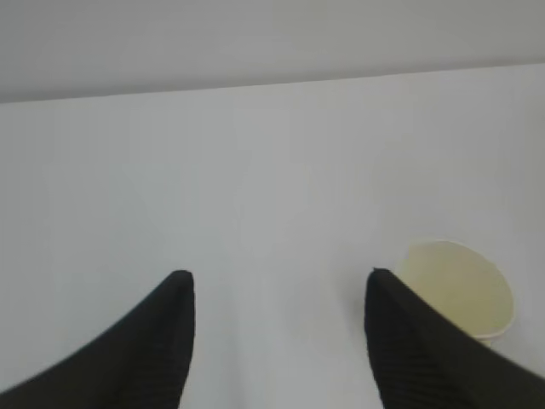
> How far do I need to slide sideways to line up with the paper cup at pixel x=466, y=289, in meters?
The horizontal offset in the image from the tool tip to the paper cup at pixel x=466, y=289 is 0.131 meters right.
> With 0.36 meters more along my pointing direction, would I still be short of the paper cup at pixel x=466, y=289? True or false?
False
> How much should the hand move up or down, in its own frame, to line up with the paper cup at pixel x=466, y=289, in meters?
The TCP, moving up or down in the gripper's own frame to center on the paper cup at pixel x=466, y=289, needs to go 0.096 meters down.
